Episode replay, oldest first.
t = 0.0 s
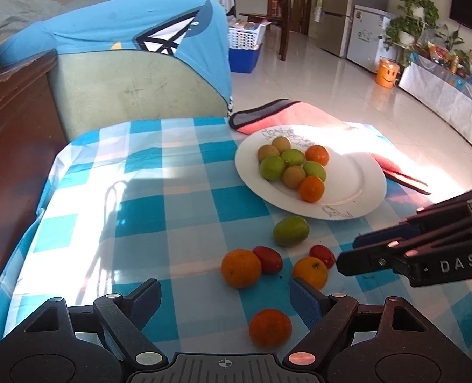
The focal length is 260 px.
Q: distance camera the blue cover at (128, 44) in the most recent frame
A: 34.7 centimetres
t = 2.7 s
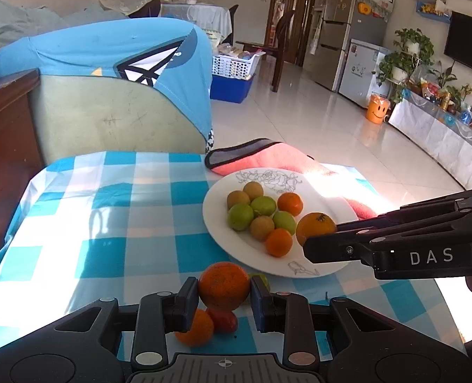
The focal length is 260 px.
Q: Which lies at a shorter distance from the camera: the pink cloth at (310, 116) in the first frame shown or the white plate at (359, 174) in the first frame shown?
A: the white plate
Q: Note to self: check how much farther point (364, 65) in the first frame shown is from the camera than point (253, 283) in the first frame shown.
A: 216.4 centimetres
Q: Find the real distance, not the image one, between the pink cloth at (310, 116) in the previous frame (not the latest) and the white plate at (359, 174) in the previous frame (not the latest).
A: 14.6 centimetres
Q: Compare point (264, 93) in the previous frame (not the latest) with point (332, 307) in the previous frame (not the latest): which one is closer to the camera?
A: point (332, 307) in the previous frame (not the latest)
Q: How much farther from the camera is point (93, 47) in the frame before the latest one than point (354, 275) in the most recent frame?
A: 6.0 centimetres
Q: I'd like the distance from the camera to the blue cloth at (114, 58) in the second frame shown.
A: 33.6 centimetres
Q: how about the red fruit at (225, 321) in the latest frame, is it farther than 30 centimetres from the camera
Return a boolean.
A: false
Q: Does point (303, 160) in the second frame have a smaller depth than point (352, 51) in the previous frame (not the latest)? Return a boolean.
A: true
